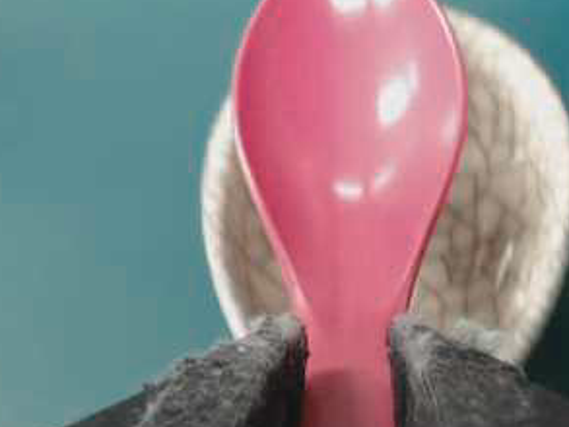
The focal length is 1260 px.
Of pixel <115, 12> and the speckled dish at <502, 247>, the one sitting further away is pixel <115, 12>.
From where the picture was taken, pixel <513, 68> is about 0.22 metres away.
Measured in 3D, the distance from the speckled dish at <502, 247> to pixel <533, 309> is 0.02 metres.
Pixel <61, 125> appears at a camera distance of 0.26 metres.
Looking at pixel <533, 309> and pixel <68, 66>, the camera sits closer to pixel <533, 309>.
Comparing pixel <529, 129> and pixel <167, 2>, the smaller distance from the camera belongs to pixel <529, 129>.
The estimated distance from pixel <68, 66> to pixel <513, 68> is 0.10 metres.
